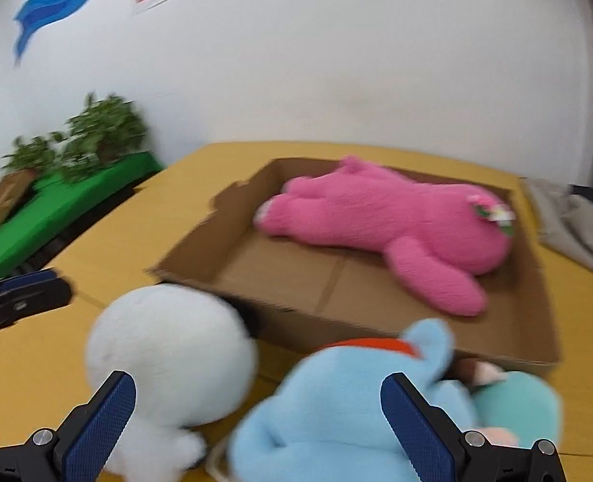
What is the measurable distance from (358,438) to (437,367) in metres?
0.08

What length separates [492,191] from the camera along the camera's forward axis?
16.62 inches

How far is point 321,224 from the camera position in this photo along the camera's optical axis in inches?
16.05

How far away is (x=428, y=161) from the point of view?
29.71 inches

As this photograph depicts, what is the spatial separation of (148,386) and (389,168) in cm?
47.3

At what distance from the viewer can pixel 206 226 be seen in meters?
0.40

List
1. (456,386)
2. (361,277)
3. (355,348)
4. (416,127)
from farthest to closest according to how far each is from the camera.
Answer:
(416,127), (361,277), (355,348), (456,386)

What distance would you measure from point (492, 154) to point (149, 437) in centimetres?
98.1

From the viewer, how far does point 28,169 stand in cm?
135.1

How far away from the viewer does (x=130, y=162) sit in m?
1.11

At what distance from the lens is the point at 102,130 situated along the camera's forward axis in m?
0.97

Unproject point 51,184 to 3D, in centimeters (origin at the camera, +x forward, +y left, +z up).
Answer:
(118.6, 129.3, 37.4)

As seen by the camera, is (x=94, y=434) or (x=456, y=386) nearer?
(x=94, y=434)

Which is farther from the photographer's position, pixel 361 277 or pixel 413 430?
pixel 361 277

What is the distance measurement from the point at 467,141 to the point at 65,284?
939 mm

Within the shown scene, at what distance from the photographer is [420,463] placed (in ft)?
0.22

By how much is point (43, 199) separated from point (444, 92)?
62.49 inches

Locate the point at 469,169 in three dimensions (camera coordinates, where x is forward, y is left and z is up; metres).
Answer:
(0.713, -0.481, 0.212)

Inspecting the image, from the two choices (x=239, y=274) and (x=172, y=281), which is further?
(x=239, y=274)

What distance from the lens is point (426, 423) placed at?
2.76 inches

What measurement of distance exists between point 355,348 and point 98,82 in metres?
1.56

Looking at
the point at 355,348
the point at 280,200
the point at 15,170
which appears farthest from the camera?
the point at 15,170

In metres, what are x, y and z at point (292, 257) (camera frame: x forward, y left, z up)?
(0.425, 0.006, -0.024)
